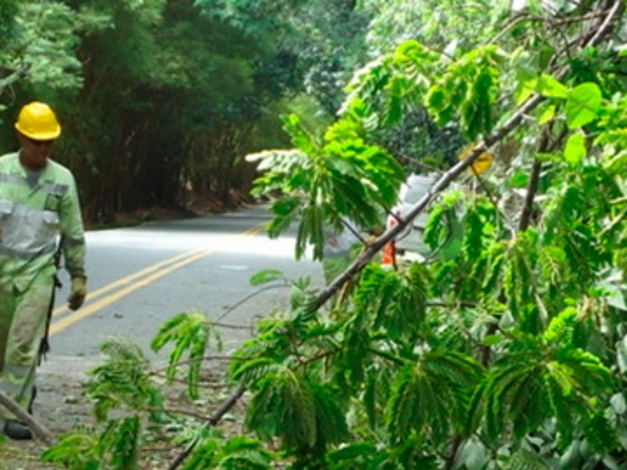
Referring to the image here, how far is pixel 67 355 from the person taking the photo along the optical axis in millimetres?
14231

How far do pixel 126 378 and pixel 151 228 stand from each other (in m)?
38.2

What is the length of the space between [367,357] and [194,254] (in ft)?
75.5

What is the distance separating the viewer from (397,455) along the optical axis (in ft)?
18.3

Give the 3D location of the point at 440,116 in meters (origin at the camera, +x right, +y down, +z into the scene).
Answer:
(0.44, -0.41, 5.80)

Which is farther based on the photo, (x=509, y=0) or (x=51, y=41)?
(x=51, y=41)

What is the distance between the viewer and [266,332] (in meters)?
5.60

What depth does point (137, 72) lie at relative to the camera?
4828 cm

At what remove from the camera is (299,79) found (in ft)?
187

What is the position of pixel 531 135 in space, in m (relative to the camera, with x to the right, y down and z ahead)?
(0.83, -0.38, 6.33)

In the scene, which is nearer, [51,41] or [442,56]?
[442,56]

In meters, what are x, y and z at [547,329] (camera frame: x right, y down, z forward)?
(0.80, 0.32, 5.70)

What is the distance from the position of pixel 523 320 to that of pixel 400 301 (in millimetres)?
433

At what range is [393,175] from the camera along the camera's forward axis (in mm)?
5620

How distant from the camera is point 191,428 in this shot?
5310 mm

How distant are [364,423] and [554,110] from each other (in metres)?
1.38

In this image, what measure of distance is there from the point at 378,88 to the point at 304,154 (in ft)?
1.54

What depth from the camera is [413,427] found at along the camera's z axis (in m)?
5.39

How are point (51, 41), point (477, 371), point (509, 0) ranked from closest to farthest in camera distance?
1. point (477, 371)
2. point (509, 0)
3. point (51, 41)

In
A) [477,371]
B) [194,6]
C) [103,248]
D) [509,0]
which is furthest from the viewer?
[194,6]

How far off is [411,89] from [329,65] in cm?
4400

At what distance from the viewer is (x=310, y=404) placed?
535cm

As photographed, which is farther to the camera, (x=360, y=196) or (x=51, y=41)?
(x=51, y=41)
